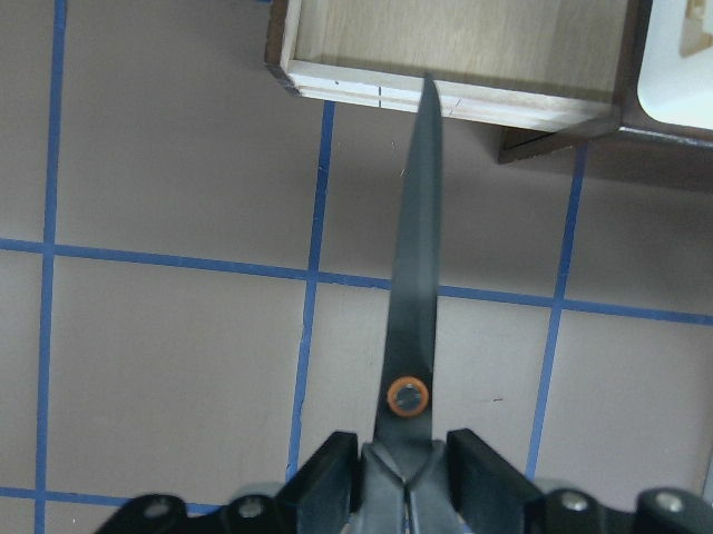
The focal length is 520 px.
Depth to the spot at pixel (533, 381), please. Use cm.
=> 51.1 cm.
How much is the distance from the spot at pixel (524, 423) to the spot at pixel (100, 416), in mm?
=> 414 mm.
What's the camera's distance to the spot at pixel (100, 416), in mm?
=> 494 mm.
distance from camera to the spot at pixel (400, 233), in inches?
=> 5.5 in.
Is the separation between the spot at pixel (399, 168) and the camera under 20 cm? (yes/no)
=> No.
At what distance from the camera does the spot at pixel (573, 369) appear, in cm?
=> 51.1 cm.
